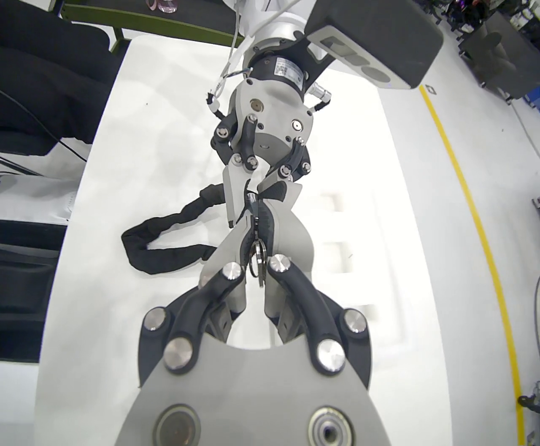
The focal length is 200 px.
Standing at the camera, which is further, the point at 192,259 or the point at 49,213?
the point at 49,213

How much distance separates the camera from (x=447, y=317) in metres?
1.042

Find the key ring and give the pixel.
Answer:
(257, 258)

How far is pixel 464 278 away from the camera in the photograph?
1.158m

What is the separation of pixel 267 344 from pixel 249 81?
0.316 metres

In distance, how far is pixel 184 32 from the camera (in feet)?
2.097

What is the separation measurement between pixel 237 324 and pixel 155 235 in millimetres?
172

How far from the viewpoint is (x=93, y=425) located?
212 millimetres

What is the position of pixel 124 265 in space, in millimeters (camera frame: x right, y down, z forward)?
(-188, 67, 275)

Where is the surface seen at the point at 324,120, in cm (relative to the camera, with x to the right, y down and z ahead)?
(14.0, -21.3, 43.1)

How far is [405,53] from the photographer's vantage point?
3.66 inches

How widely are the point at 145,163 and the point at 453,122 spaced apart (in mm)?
2577

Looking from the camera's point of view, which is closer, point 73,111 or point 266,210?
point 266,210

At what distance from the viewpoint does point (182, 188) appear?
0.325m

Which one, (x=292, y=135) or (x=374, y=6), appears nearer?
(x=374, y=6)

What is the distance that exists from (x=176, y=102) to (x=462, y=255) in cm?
177.2

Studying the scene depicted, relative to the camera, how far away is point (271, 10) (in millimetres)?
171

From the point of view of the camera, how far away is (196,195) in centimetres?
32.5
